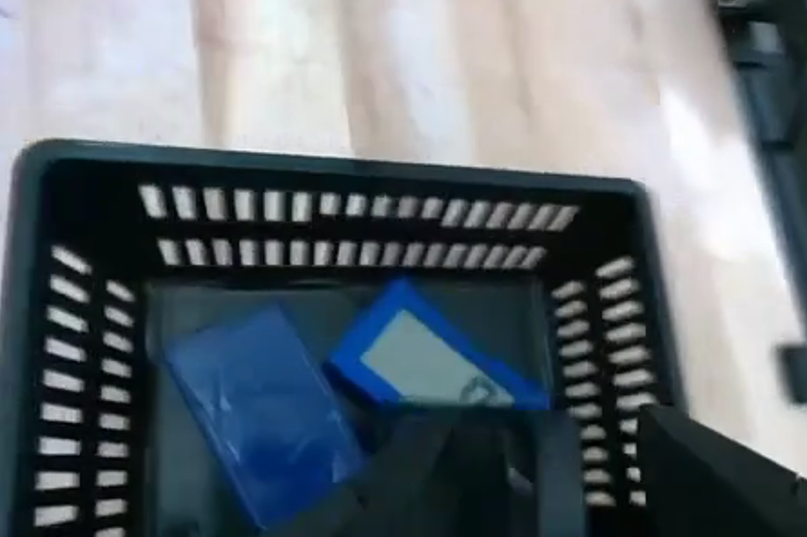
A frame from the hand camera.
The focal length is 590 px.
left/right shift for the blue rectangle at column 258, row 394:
left by 2.9in
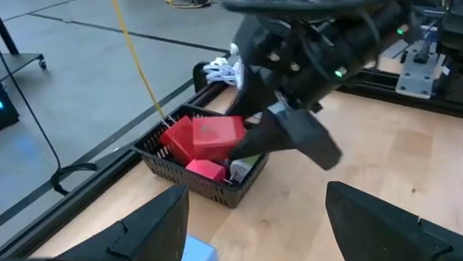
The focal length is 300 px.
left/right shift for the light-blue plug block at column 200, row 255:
left by 1.4in
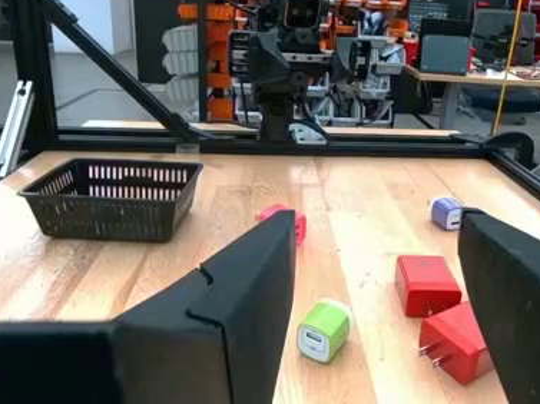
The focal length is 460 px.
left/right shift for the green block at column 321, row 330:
left by 0.7in
